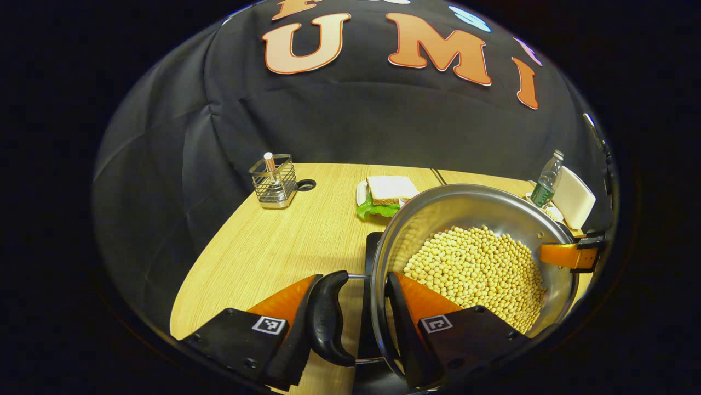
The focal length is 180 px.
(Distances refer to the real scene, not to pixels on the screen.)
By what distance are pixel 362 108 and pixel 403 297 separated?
0.580 metres

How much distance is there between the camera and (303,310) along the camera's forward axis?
0.080m

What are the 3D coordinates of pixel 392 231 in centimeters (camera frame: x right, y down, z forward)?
(3.5, 2.8, 13.4)

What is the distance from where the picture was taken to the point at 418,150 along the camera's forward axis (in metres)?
0.576

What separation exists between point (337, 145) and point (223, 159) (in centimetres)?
52.9

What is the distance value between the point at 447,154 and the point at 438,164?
0.056 meters

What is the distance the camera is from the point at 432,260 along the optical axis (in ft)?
0.558

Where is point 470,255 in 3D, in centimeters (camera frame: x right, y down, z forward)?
(15.1, 7.7, 16.8)

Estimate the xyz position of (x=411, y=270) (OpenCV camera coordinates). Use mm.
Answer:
(67, 85, 165)

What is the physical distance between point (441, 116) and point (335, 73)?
0.376 metres

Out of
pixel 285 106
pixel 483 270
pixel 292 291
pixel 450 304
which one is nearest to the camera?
pixel 450 304

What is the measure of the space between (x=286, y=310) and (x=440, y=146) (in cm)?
66.1

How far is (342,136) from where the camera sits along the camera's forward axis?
587 mm

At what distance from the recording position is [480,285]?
0.130 meters

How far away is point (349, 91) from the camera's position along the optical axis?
462 millimetres

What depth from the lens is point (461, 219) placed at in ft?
0.657

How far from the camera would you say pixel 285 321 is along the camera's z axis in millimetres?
61

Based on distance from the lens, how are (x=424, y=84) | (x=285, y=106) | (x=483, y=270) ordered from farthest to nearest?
(x=285, y=106), (x=424, y=84), (x=483, y=270)

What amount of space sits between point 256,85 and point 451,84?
0.682 m

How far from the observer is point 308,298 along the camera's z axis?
0.312 ft

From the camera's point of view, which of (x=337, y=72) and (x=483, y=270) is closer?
(x=483, y=270)

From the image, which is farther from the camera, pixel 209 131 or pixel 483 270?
pixel 209 131

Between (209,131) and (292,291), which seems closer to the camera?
(292,291)
